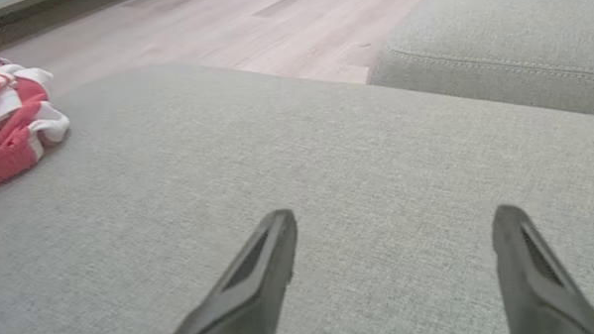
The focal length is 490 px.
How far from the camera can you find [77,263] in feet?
0.890

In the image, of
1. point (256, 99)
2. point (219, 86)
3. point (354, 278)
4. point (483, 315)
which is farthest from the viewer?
point (219, 86)

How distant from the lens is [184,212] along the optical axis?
0.287m

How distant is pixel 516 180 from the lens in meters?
0.249

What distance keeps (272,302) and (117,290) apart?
0.178 meters

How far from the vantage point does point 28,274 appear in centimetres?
27.5

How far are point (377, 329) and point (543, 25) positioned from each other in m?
0.438

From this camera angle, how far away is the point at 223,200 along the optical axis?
0.289 m

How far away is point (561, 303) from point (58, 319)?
0.756 feet

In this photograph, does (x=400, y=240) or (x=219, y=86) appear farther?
(x=219, y=86)

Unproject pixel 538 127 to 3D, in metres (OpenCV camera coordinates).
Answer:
(0.161, -0.027, 0.305)

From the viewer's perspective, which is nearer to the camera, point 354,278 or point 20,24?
point 354,278

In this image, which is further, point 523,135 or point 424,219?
point 523,135

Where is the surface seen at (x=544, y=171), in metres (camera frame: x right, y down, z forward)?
(0.136, 0.002, 0.251)

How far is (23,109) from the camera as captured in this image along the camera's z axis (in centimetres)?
38.6

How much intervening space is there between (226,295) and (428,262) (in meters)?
0.145

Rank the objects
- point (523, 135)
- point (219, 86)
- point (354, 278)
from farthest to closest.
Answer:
point (219, 86)
point (523, 135)
point (354, 278)

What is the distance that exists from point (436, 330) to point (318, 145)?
0.543ft

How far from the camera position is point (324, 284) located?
0.707 feet

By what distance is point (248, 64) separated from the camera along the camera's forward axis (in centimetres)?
151.1

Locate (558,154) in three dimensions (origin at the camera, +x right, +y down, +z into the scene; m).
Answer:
(0.154, -0.008, 0.267)

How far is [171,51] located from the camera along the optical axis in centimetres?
171.8

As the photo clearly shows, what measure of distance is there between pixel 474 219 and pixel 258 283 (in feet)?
0.558
